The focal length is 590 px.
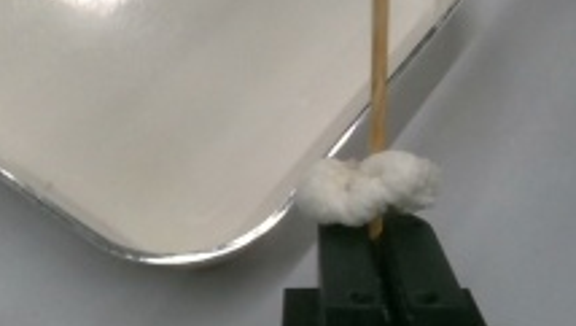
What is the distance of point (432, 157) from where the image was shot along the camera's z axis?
0.164m

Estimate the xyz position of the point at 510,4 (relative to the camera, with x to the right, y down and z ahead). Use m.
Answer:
(0.076, -0.054, 0.202)

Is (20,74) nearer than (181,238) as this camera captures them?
No

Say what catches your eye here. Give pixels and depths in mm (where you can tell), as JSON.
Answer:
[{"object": "thin wooden skewer", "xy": [380, 33]}, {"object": "white marshmallow", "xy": [372, 187], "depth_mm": 97}]

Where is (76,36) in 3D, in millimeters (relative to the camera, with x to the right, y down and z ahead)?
(-66, -39, 189)

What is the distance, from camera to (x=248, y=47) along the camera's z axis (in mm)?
186

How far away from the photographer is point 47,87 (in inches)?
6.95

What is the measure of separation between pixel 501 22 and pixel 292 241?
0.354ft

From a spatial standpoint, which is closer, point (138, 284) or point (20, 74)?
point (138, 284)

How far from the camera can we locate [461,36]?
0.632 ft

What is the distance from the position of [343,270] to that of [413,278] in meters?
0.011

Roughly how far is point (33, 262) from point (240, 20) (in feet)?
0.320

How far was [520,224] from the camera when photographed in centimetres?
15.1

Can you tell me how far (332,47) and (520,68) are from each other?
2.35 inches

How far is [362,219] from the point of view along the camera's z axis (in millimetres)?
97

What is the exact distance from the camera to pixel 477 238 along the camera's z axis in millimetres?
149

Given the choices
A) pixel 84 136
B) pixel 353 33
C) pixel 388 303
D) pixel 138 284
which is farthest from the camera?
pixel 353 33

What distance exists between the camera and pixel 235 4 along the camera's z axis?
198mm
